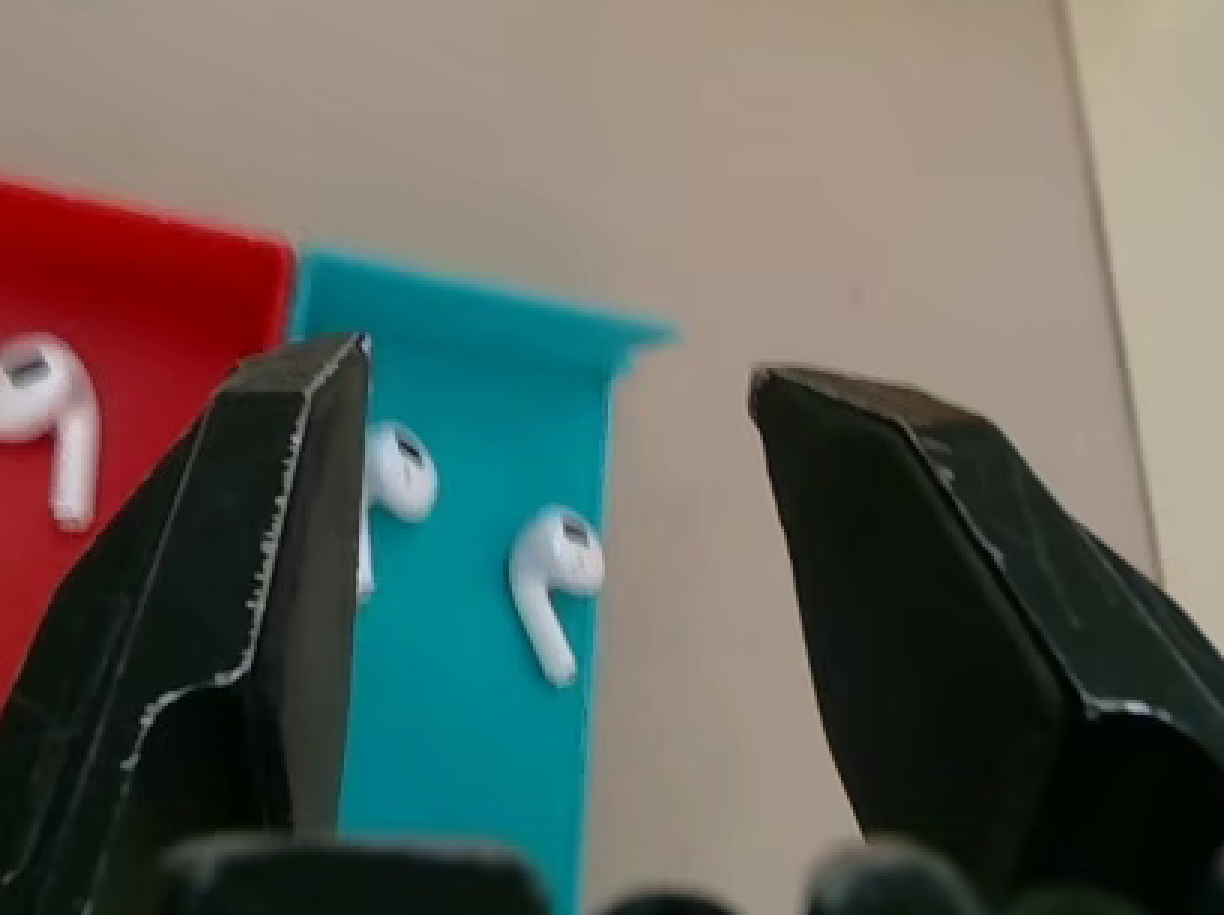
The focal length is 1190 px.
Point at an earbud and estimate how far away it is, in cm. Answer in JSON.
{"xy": [34, 387], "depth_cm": 18.9}
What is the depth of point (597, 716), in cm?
22.2
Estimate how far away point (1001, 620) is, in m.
0.065
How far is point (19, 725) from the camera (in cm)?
6.0
